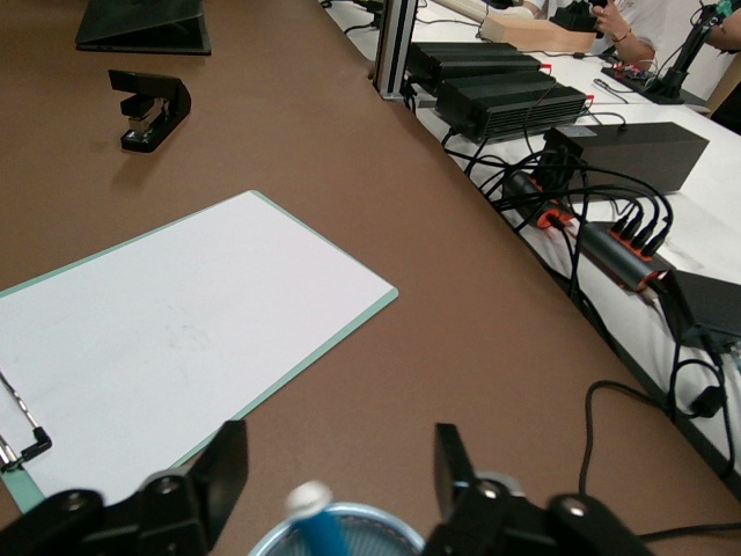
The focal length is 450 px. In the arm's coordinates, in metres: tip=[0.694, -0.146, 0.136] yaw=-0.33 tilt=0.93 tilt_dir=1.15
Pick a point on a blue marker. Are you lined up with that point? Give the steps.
Blue marker: at (307, 503)
Going straight down, the gripper lands at: (324, 554)
Gap right in the image ≈ -0.012 m
Gap up in the image ≈ -0.005 m (as if seen from straight overhead; perspective puts the point's pixel above the landing spot)
Image right, in the arm's axes = (cos(yaw), sin(yaw)) = (cos(-0.33), sin(-0.33)) = (0.946, -0.324)
Image up, in the arm's axes = (-sin(yaw), cos(yaw)) = (0.324, 0.946)
Move = gap right * image right + gap up * image up = -0.012 * (0.946, -0.324) + (-0.005) * (0.324, 0.946) = (-0.013, -0.001) m
Goal = tip + move = (0.694, -0.146) + (-0.013, -0.001) = (0.681, -0.147) m
Distance to move = sqrt((-0.013)^2 + (-0.001)^2) = 0.013 m
Lined up (within 0.02 m)? 0.013 < 0.02, so yes
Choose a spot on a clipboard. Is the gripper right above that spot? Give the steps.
Clipboard: at (158, 338)
Going straight down, the gripper lands at: (324, 554)
Gap right in the image ≈ -0.141 m
Gap up in the image ≈ 0.145 m
Image right, in the arm's axes = (cos(yaw), sin(yaw)) = (cos(-0.33), sin(-0.33)) = (0.946, -0.324)
Image up, in the arm's axes = (-sin(yaw), cos(yaw)) = (0.324, 0.946)
Move = gap right * image right + gap up * image up = -0.141 * (0.946, -0.324) + 0.145 * (0.324, 0.946) = (-0.086, 0.183) m
Goal = tip + move = (0.694, -0.146) + (-0.086, 0.183) = (0.608, 0.037) m
Distance to move = sqrt((-0.086)^2 + 0.183^2) = 0.202 m
Lined up (within 0.02 m)? 0.202 >= 0.02, so no
